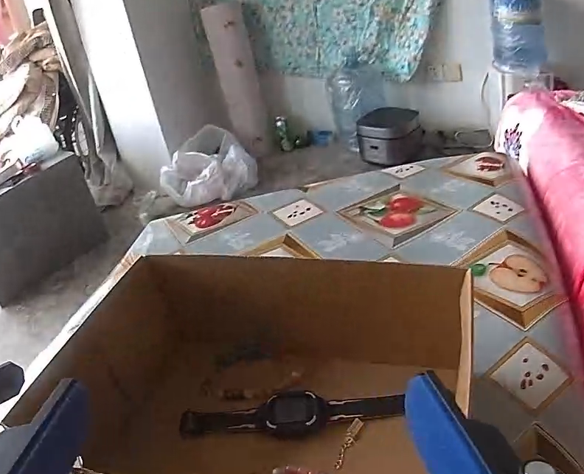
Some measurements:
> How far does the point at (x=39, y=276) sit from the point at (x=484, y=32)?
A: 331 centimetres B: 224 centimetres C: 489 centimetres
B
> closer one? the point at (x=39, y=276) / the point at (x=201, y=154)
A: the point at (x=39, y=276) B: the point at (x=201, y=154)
A
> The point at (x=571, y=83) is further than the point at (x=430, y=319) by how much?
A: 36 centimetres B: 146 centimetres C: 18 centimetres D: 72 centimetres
B
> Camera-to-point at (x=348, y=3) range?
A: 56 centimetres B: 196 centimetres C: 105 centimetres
B
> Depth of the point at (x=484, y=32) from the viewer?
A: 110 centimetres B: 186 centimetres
B
